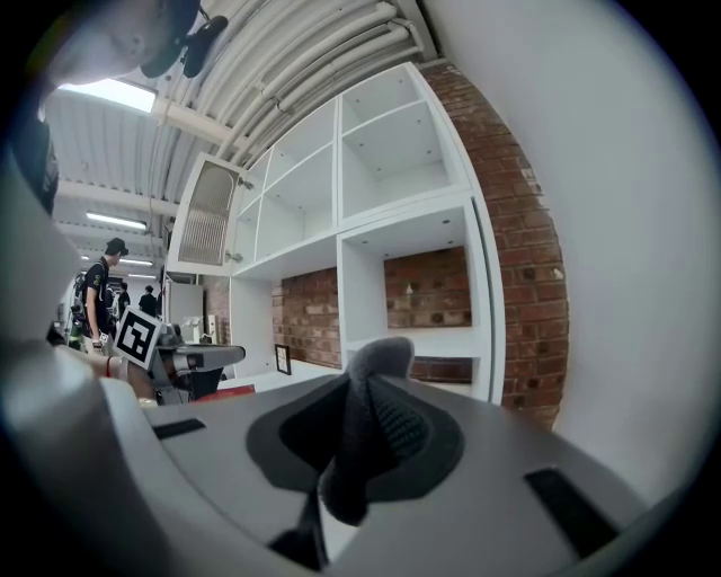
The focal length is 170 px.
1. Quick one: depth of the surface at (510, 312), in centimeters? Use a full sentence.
The z-distance from the camera to the surface at (510, 312) is 42.7 centimeters.
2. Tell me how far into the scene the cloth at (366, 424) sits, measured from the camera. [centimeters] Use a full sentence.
Seen from the camera, the cloth at (366, 424) lies at a depth of 9.8 centimeters.
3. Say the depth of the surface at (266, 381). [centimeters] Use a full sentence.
The surface at (266, 381) sits 69.8 centimeters from the camera.
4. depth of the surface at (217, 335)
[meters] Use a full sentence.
The surface at (217, 335) lies at roughly 1.498 meters from the camera.
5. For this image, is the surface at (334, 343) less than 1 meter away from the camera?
yep
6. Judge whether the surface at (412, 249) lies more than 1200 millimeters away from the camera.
nope
